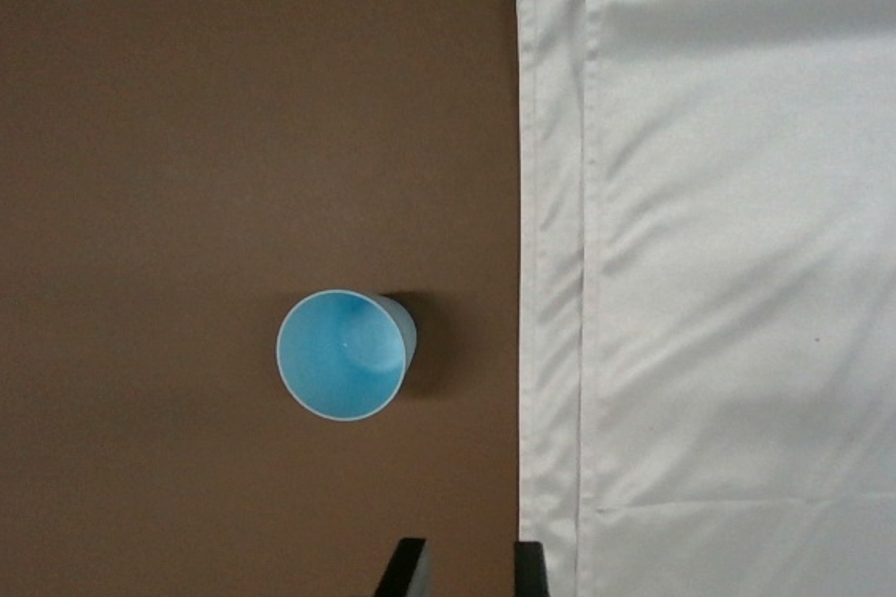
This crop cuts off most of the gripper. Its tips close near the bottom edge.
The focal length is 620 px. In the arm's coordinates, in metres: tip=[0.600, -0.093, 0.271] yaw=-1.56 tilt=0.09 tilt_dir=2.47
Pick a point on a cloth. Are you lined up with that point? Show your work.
Cloth: pixel (763, 298)
Spot straight below the gripper: (515, 387)
Gap right in the image: about 0.168 m
Gap up in the image: about 0.061 m
Image right, in the arm's axes = (cos(yaw), sin(yaw)) = (cos(-1.56), sin(-1.56)) = (0.011, -1.000)
Image up, in the arm's axes = (-sin(yaw), cos(yaw)) = (1.000, 0.011)
Move = gap right * image right + gap up * image up = 0.168 * (0.011, -1.000) + 0.061 * (1.000, 0.011) = (0.063, -0.167) m
New position = tip + move = (0.600, -0.093) + (0.063, -0.167) = (0.663, -0.260) m
Length of the move = sqrt(0.063^2 + (-0.167)^2) = 0.178 m
Lined up (within 0.02 m)? 0.178 >= 0.02, so no
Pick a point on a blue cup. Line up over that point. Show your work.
Blue cup: pixel (345, 342)
Spot straight below the gripper: (515, 387)
Gap right in the image: about -0.120 m
Gap up in the image: about 0.033 m
Image right, in the arm's axes = (cos(yaw), sin(yaw)) = (cos(-1.56), sin(-1.56)) = (0.011, -1.000)
Image up, in the arm's axes = (-sin(yaw), cos(yaw)) = (1.000, 0.011)
Move = gap right * image right + gap up * image up = -0.120 * (0.011, -1.000) + 0.033 * (1.000, 0.011) = (0.032, 0.120) m
New position = tip + move = (0.600, -0.093) + (0.032, 0.120) = (0.632, 0.027) m
Length of the move = sqrt(0.032^2 + 0.120^2) = 0.124 m
Lined up already (within 0.02 m)? 0.124 >= 0.02, so no
